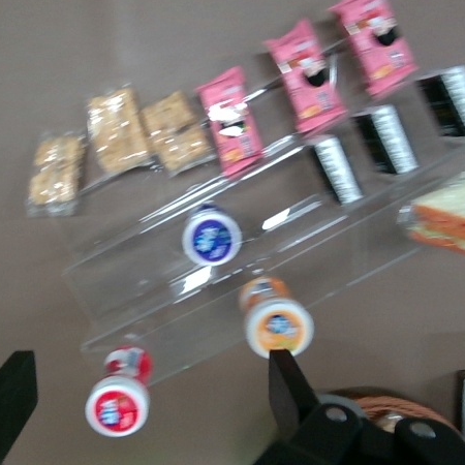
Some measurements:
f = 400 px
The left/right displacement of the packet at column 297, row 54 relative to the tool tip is 15 cm right.
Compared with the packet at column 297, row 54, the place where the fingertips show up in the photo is lower.
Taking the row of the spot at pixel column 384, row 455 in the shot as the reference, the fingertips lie above it.
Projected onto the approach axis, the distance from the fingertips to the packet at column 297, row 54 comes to 35 cm.
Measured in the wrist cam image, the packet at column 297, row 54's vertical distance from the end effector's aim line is 21 cm up.
